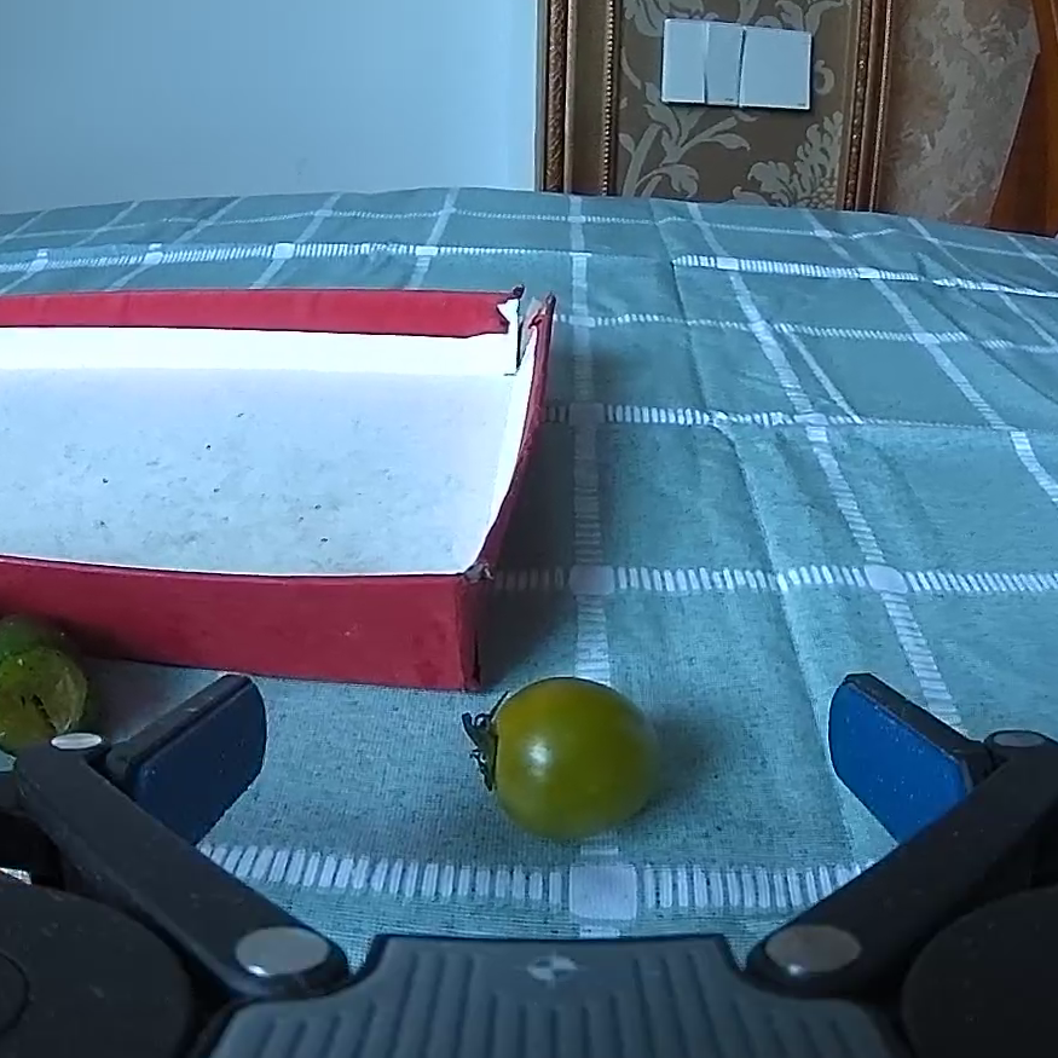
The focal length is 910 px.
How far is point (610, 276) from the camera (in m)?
0.488
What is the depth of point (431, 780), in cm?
18.5
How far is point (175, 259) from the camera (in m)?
0.517
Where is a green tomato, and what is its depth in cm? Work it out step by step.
Position in the image: (568, 757)
Edge pixels: (493, 792), (646, 721)
Size in the image = √((646 − 493)² + (792 − 721)²) = 169 px
Actual size ≈ 3.2 cm
Distance from the camera = focal length × actual size / size in the image = 910 × 3.2 / 169 = 17.2 cm
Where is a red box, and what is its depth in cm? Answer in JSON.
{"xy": [11, 451], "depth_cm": 29.7}
